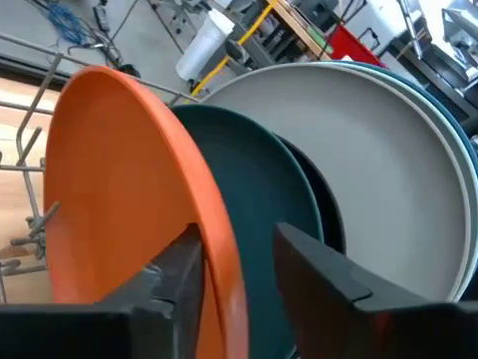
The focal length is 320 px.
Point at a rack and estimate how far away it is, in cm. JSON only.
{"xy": [4, 268], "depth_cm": 23.1}
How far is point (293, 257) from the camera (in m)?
0.08
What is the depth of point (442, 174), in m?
0.22
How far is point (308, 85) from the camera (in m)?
0.26
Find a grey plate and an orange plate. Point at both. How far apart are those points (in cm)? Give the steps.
Grey plate: pixel (369, 139), depth ≈ 23.9 cm
Orange plate: pixel (128, 179), depth ≈ 17.4 cm
Difference in the image plane ≈ 16.6 cm
Depth difference = 23.9 − 17.4 = 6.5 cm
Total distance = √(difference in the image plane² + depth difference²) = √(16.6² + 6.5²) = 17.8 cm
